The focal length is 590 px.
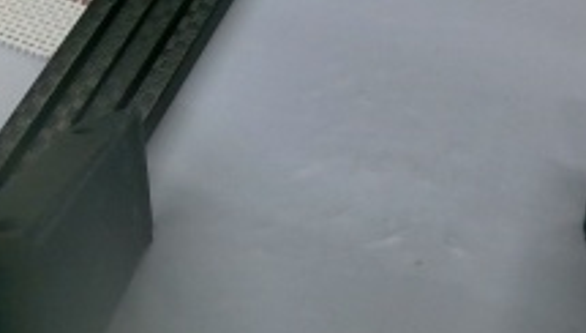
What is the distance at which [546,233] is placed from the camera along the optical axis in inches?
4.00

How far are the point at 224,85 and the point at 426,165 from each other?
0.136ft

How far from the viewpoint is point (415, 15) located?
4.73 inches

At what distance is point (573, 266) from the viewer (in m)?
0.099

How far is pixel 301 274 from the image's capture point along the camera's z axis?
0.101 m

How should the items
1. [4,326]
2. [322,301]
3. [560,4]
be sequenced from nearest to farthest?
[4,326] < [322,301] < [560,4]

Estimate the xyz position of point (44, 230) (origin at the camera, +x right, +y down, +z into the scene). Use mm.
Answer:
(-25, 6, 61)

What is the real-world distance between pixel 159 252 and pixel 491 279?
56 millimetres

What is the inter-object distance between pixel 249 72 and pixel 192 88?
12mm

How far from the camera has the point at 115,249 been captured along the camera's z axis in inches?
3.20

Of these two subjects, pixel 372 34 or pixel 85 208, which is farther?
pixel 372 34

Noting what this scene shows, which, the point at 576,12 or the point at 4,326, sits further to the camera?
the point at 576,12

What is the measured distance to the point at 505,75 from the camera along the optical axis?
0.114 m

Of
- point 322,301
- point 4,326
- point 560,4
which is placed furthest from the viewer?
point 560,4

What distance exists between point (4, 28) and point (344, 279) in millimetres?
86

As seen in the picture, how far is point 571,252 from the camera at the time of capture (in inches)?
3.95

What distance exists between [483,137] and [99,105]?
7.2 cm

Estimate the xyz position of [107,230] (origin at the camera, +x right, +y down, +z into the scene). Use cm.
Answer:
(-2.3, 0.8, 7.8)

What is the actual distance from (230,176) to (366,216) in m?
0.025

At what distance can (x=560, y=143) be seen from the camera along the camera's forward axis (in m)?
0.108

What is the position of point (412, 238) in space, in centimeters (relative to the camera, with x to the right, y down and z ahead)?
(2.1, 1.2, 10.2)

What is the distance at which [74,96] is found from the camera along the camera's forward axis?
0.366 feet

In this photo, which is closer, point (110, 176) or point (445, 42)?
point (110, 176)
